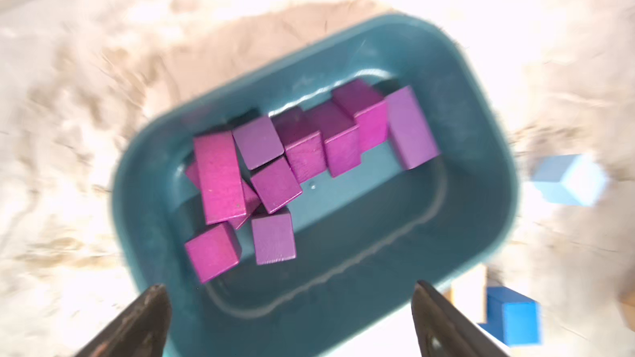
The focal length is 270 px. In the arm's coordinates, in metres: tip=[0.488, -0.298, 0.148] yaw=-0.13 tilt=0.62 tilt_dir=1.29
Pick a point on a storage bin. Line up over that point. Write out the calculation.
Storage bin: at (369, 239)
Where the gripper would land: (277, 237)
Gap right in the image ≈ 0.078 m
Gap up in the image ≈ -0.008 m
Image right, in the arm's axes = (cos(yaw), sin(yaw)) = (cos(-0.13), sin(-0.13)) = (0.992, -0.130)
Image up, in the arm's axes = (-sin(yaw), cos(yaw)) = (0.130, 0.992)
Move = gap right × image right + gap up × image up = 0.078 × (0.992, -0.130) + (-0.008) × (0.130, 0.992) = (0.076, -0.018) m
Target = tip + move = (0.488, -0.298) + (0.076, -0.018) = (0.564, -0.316) m
Distance to move = √(0.076² + (-0.018)²) = 0.078 m
Lined up before the move (within 0.02 m)? 0.078 ≥ 0.02, so no
